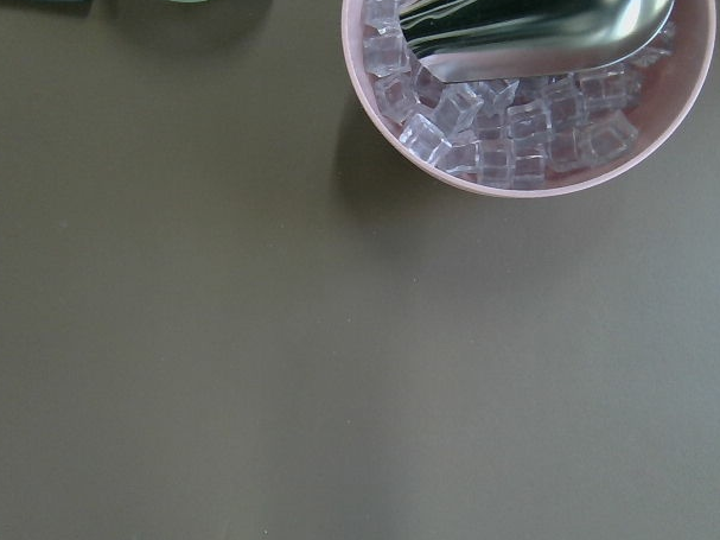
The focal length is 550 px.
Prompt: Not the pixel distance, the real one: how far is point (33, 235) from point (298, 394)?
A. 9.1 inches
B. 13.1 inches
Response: A. 9.1 inches

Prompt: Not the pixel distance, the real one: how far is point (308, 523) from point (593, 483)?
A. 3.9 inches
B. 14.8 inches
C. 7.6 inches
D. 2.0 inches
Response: C. 7.6 inches

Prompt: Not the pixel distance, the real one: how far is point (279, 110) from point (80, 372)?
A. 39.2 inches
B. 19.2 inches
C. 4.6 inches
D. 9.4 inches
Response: D. 9.4 inches

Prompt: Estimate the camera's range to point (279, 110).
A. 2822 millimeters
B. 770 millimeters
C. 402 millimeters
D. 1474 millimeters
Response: C. 402 millimeters

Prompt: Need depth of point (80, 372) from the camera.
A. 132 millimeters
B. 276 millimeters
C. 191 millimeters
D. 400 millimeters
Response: D. 400 millimeters

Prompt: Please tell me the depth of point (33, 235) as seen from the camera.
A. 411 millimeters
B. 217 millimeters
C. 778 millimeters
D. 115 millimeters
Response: A. 411 millimeters

